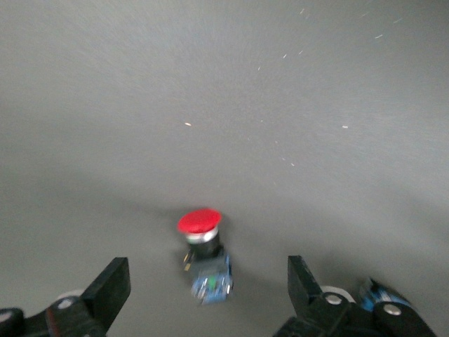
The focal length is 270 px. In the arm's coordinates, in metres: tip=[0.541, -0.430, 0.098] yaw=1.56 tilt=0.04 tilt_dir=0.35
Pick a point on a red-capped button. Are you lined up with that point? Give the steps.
Red-capped button: pixel (198, 221)
Spot straight below the gripper: (213, 232)
Gap right in the image ~ -0.013 m
Gap up in the image ~ 0.010 m
Image right, in the arm's axes = (cos(yaw), sin(yaw)) = (cos(1.56), sin(1.56)) = (0.011, 1.000)
Image up, in the arm's axes = (-sin(yaw), cos(yaw)) = (-1.000, 0.011)
Move = gap right * image right + gap up * image up = -0.013 * (0.011, 1.000) + 0.010 * (-1.000, 0.011) = (-0.010, -0.013) m
New position = tip + move = (0.541, -0.430) + (-0.010, -0.013) = (0.531, -0.443) m
Distance to move = sqrt((-0.010)**2 + (-0.013)**2) = 0.016 m
Lined up (within 0.02 m)? 0.016 < 0.02, so yes
